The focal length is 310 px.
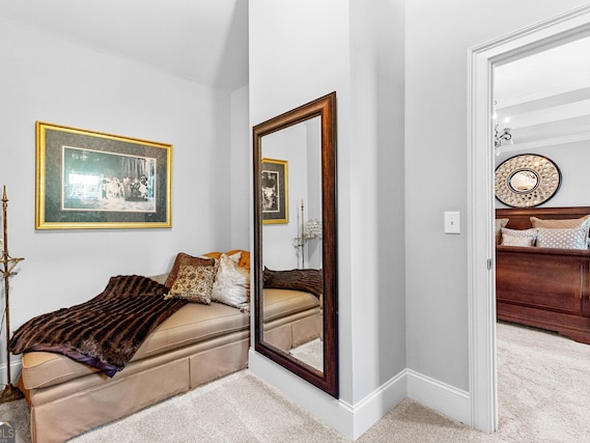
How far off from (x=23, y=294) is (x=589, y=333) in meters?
4.70

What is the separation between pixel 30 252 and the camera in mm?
2199

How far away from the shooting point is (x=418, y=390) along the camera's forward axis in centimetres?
197

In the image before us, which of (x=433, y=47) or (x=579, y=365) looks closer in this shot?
(x=433, y=47)

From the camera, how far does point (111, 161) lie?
2577 millimetres

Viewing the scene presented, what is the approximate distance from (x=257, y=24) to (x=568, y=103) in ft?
13.8

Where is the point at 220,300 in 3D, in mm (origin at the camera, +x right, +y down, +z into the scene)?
(-599, 629, 2439)

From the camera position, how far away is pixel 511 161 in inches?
224

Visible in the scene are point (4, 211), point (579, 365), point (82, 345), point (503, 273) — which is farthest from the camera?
point (503, 273)

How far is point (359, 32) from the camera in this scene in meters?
1.65

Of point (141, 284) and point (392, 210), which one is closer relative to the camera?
point (392, 210)

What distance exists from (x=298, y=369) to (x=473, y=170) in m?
1.52

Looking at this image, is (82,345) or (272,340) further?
(272,340)

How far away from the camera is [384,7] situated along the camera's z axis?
1.83m

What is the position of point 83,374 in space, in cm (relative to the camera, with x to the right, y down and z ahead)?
(-115, 83, 162)

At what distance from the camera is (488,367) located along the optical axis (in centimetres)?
168

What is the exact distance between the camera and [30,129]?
2.19 metres

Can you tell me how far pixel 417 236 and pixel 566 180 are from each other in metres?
4.81

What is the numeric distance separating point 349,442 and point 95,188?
8.39 ft

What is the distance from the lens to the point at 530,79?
140 inches

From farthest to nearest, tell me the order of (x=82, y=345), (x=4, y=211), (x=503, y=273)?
(x=503, y=273)
(x=4, y=211)
(x=82, y=345)

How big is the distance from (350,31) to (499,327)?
130 inches

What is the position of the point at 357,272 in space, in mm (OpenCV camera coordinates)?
(330, 272, 1673)
